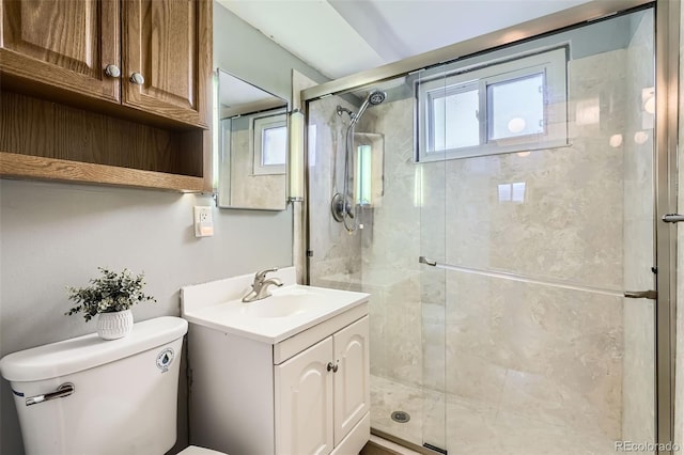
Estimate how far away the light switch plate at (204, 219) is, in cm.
140.6
